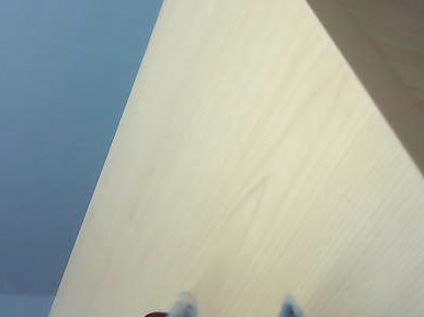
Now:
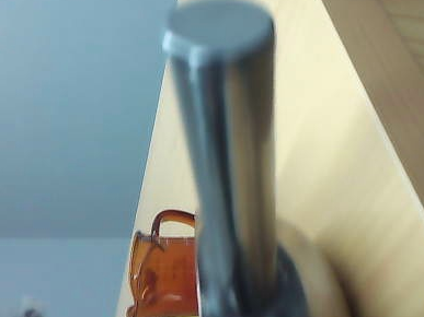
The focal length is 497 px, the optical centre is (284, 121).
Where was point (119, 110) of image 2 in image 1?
[38, 155]
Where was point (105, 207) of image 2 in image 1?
[9, 260]
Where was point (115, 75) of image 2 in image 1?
[38, 118]
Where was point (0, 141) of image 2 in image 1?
out of view
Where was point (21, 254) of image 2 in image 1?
out of view
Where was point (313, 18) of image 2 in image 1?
[360, 121]
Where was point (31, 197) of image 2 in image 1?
out of view
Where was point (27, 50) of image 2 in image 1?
out of view
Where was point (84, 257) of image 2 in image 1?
out of view
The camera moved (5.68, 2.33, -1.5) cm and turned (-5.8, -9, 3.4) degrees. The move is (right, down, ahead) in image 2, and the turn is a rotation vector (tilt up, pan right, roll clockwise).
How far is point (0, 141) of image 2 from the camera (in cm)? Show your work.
Same point in image 1: out of view, so can't triangulate
Estimated depth ~ 215.3 cm
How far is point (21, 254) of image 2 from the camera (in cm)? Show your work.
Same point in image 1: out of view, so can't triangulate
Estimated depth ~ 260.0 cm
